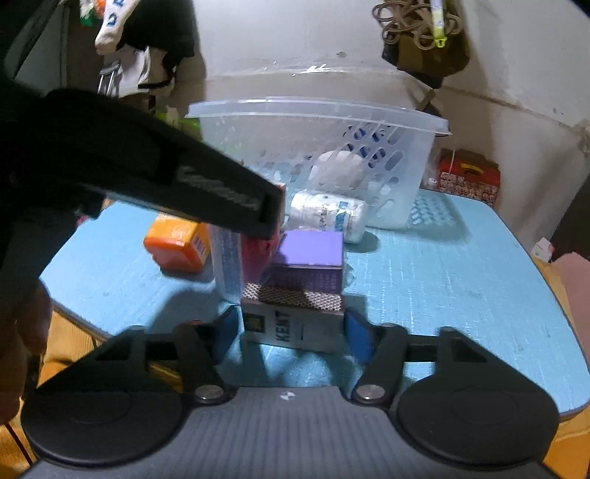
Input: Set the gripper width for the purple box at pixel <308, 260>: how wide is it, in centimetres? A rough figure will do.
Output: The purple box at pixel <308, 260> is roughly 4 centimetres across.
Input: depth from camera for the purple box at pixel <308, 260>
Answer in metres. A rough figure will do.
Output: The camera sees the purple box at pixel <308, 260> at a depth of 0.15 metres.
